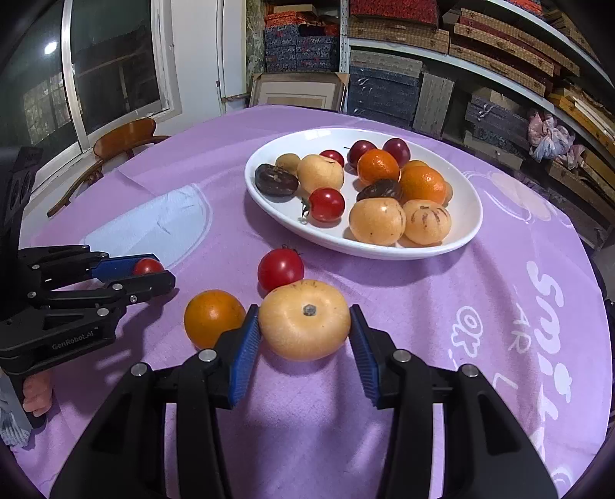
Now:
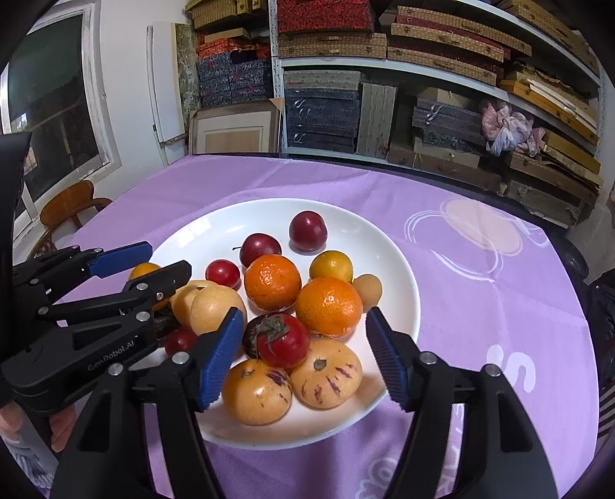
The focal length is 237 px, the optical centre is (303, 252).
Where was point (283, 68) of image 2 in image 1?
[351, 47]
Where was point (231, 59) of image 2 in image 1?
[299, 31]
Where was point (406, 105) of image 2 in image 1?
[459, 102]
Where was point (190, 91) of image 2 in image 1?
[255, 56]
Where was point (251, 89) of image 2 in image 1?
[317, 62]
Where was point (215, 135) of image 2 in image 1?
[277, 98]
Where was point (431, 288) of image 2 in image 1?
[483, 211]
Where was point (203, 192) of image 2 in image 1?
[291, 126]
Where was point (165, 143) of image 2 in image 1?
[226, 99]
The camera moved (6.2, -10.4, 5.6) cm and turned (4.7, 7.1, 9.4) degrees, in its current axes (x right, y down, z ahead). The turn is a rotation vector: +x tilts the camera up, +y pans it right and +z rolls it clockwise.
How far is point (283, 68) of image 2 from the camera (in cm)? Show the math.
Same point in image 1: (351, 47)
Lens distortion: too large to triangulate
Depth by eye ~ 95.7 cm
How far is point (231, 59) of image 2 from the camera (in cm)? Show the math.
Same point in image 1: (299, 31)
Lens distortion: too large to triangulate
Depth by eye ~ 102.3 cm
